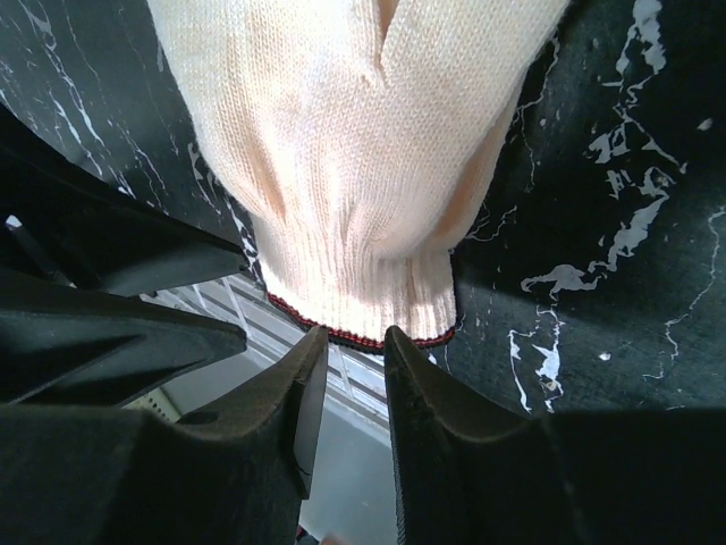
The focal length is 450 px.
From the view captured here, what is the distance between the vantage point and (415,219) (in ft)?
0.394

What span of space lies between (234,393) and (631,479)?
7.3 centimetres

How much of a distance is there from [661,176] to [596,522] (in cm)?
9.4

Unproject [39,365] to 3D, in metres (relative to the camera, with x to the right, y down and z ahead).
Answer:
(-0.107, 0.029, 0.145)

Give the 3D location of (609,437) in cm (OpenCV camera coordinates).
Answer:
(1.8, 1.2, 3.2)

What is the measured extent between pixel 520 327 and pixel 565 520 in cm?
12.9

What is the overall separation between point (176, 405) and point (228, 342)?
0.655 m

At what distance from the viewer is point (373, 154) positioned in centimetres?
11.3

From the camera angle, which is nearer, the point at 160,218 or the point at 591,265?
the point at 591,265

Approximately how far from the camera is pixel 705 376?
120mm

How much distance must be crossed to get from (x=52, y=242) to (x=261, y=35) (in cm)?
12.5

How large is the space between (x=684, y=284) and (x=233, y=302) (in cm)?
25.9

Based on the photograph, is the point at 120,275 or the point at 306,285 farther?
the point at 120,275

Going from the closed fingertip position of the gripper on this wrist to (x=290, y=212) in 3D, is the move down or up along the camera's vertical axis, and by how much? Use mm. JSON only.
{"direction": "up", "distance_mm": 41}

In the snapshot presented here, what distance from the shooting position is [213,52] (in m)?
0.127

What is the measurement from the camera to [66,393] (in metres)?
0.160

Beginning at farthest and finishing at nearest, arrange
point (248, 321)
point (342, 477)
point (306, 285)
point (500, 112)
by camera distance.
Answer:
point (342, 477), point (248, 321), point (306, 285), point (500, 112)

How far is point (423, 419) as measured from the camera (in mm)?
74

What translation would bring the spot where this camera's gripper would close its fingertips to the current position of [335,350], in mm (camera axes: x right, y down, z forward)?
(-14, 21, 102)

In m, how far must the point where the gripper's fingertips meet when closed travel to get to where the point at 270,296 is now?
0.061

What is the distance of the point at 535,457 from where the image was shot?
34 millimetres

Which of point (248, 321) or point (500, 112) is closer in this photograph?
point (500, 112)

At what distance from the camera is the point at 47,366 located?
14.6 centimetres

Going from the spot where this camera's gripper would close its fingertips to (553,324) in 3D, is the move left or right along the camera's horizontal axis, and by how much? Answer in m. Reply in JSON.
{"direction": "right", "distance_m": 0.063}

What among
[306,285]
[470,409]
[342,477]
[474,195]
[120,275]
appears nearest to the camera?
[470,409]

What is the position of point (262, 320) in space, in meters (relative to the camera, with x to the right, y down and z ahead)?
(-0.066, 0.028, 0.290)

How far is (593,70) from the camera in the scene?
0.093 m
